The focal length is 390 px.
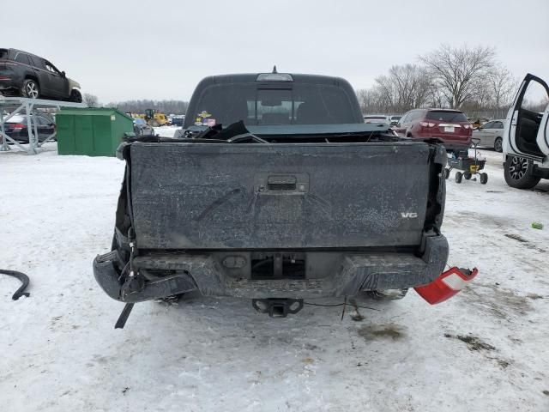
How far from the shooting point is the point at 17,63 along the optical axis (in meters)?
14.5

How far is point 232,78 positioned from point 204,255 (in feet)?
8.34

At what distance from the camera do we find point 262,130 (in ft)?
10.7

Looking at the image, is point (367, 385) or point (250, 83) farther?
point (250, 83)

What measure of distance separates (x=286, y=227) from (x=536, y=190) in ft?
31.5

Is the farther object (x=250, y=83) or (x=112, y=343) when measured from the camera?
(x=250, y=83)

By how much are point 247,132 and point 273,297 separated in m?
1.27

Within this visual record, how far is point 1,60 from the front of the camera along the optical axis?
1401 centimetres

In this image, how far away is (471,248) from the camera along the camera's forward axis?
520 cm

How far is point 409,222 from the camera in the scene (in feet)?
8.20

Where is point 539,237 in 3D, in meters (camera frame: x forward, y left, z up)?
(5.79, -3.92, -0.46)

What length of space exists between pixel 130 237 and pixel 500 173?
1290 centimetres

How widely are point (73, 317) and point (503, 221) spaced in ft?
21.5

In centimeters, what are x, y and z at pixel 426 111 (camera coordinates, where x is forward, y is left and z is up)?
(1381, -538, 335)

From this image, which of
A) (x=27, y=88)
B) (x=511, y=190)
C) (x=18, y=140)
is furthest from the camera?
(x=18, y=140)

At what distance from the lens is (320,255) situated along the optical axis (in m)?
2.57

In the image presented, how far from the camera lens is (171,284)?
2.43 meters

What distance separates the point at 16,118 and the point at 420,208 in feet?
72.2

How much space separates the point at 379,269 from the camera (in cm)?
238

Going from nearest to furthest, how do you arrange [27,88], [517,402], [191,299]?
[517,402], [191,299], [27,88]

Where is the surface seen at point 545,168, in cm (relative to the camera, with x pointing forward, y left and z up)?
(859, -595, 82)

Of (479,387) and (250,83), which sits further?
(250,83)

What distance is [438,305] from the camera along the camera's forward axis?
3646 millimetres
